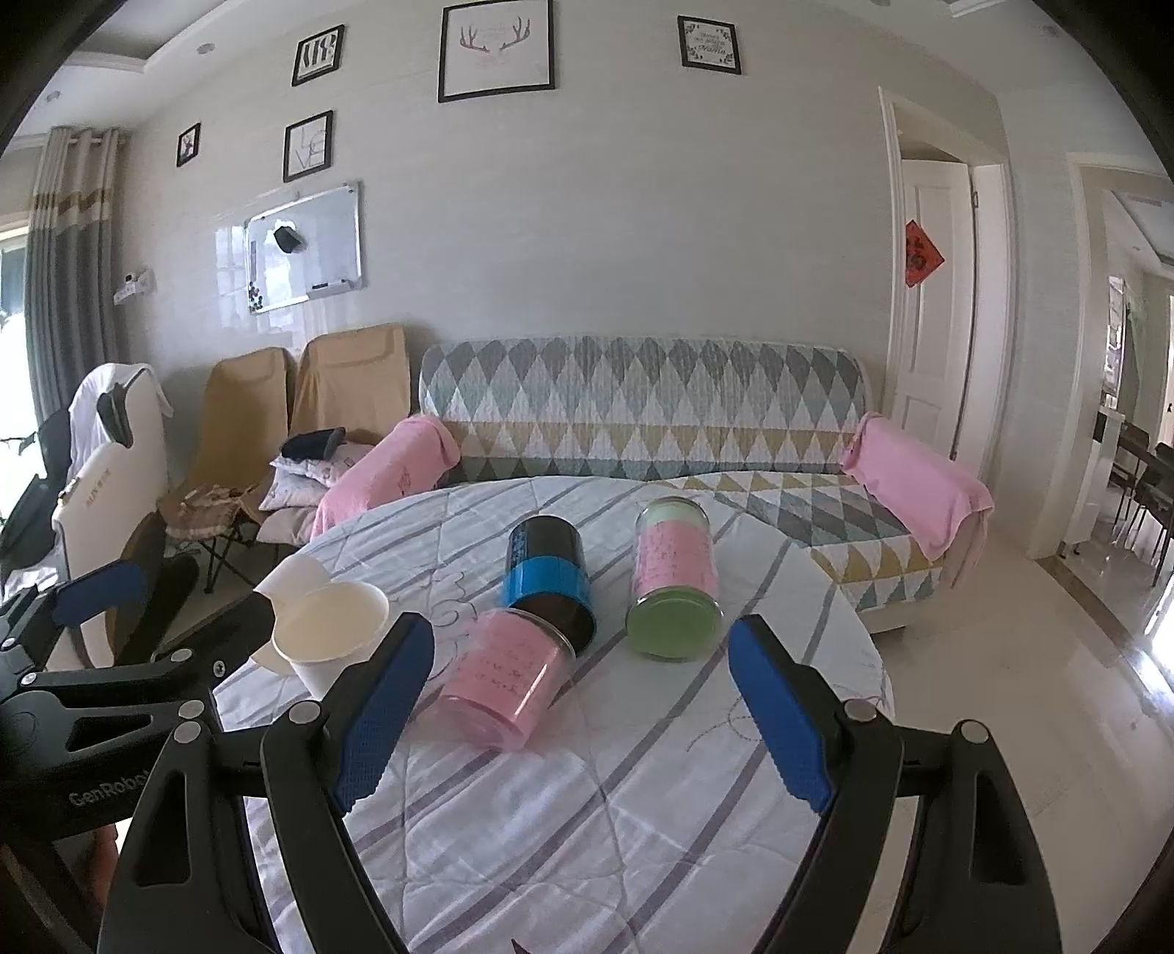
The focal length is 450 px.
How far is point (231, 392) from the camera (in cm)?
142.5
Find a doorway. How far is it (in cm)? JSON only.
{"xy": [940, 309], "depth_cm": 172.9}
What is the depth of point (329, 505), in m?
0.882
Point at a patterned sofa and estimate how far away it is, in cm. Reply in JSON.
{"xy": [646, 419], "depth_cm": 136.9}
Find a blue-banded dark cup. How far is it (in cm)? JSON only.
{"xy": [547, 580], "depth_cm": 28.7}
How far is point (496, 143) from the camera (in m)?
1.163
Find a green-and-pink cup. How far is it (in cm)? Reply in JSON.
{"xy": [676, 588], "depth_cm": 27.1}
